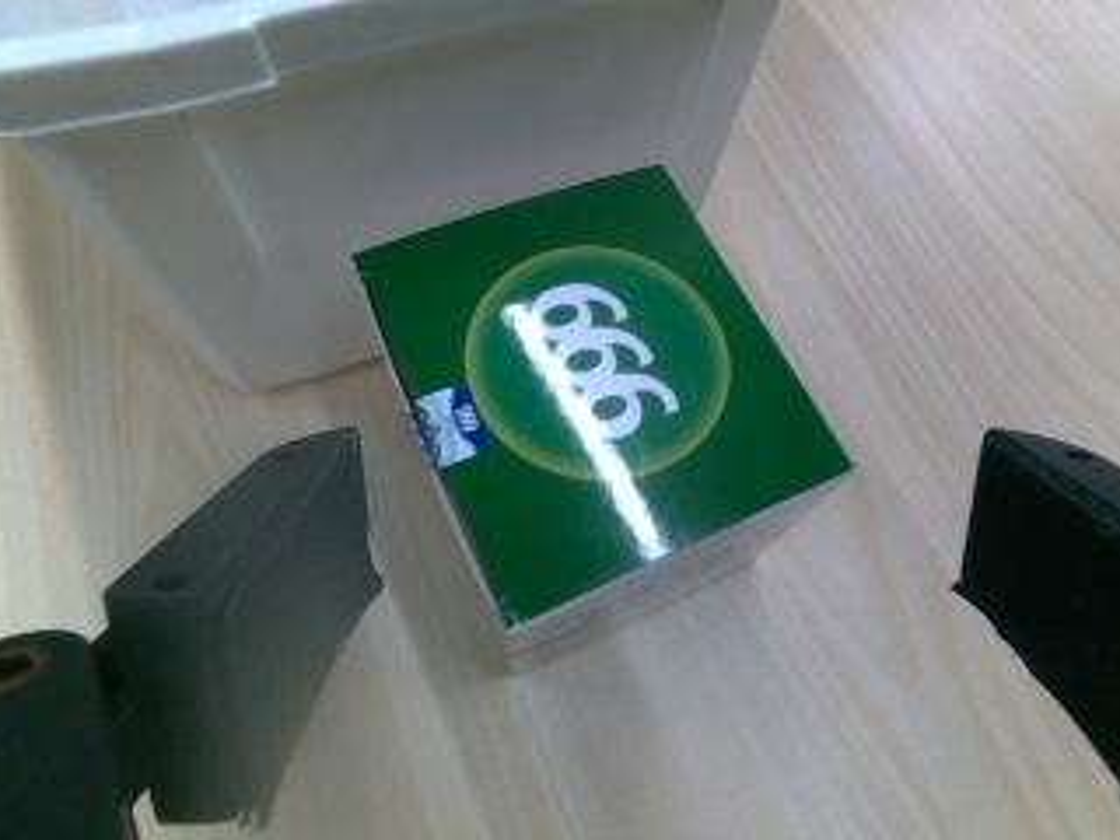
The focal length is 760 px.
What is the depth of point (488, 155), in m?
0.170
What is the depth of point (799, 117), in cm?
29.1
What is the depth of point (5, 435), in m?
0.215
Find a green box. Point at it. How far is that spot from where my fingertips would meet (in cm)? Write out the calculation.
Where the fingertips would meet: at (661, 463), depth ≈ 11.2 cm
Green box: at (635, 449), depth ≈ 14.7 cm
Forward = object depth − fingertip depth = 14.7 − 11.2 = 3.5 cm
Right of the fingertips ≈ -0.2 cm
Down from the fingertips ≈ -0.1 cm
Total distance = √(forward² + right² + down²) = √(3.5² + (-0.2)² + (-0.1)²) = 3.5 cm
